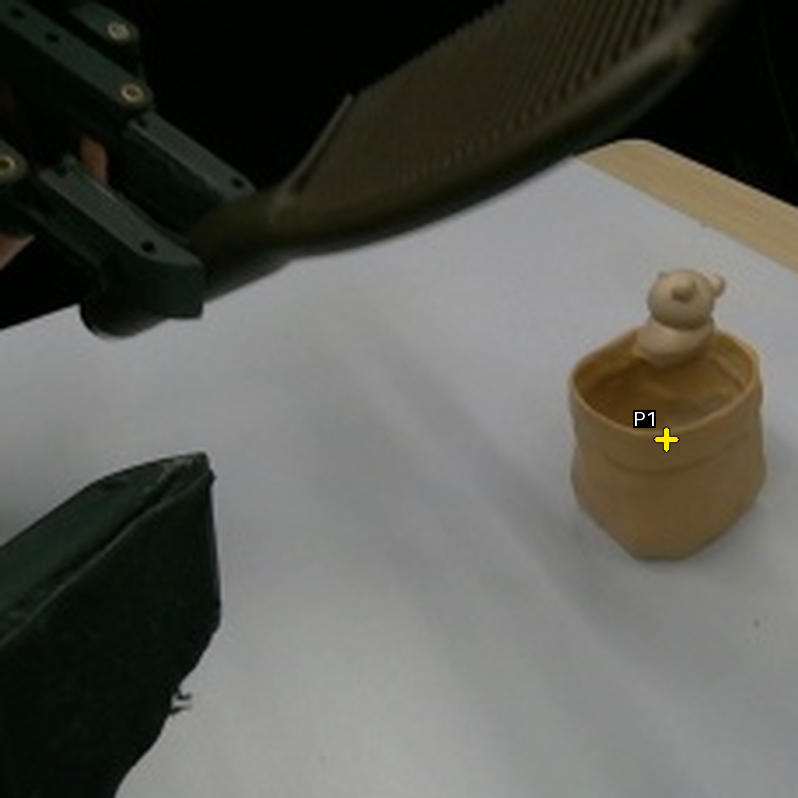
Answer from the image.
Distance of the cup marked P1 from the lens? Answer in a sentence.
I'd estimate 27.8 cm.
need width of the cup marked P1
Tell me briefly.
7.4 cm
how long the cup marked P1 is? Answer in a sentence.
That's around 11.6 cm.
